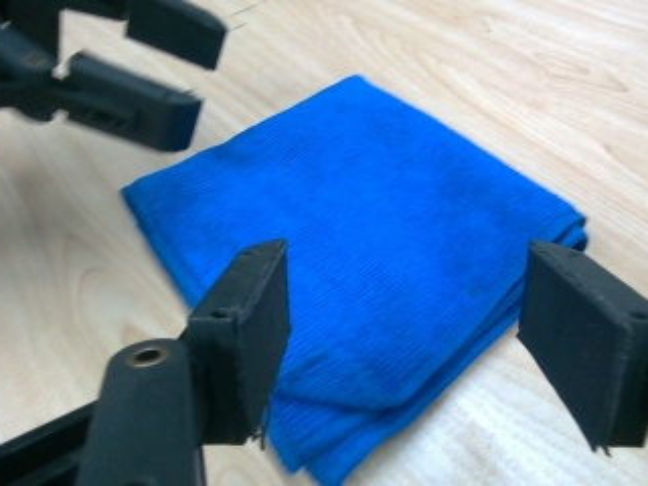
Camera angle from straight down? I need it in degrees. 38 deg.
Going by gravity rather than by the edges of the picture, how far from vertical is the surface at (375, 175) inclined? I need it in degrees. 84 deg.
